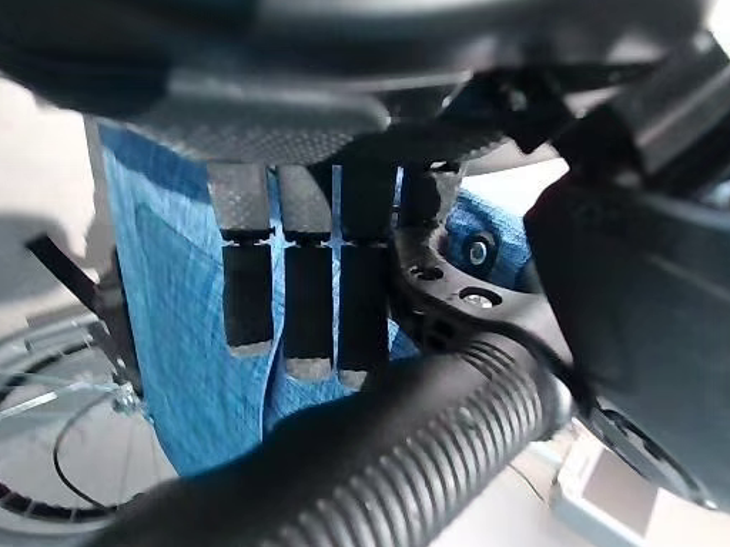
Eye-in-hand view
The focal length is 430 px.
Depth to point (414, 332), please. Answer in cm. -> Point (414, 332) sits about 11.0 cm away.
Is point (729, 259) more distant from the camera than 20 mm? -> Yes
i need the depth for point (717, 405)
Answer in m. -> 0.060 m from the camera.
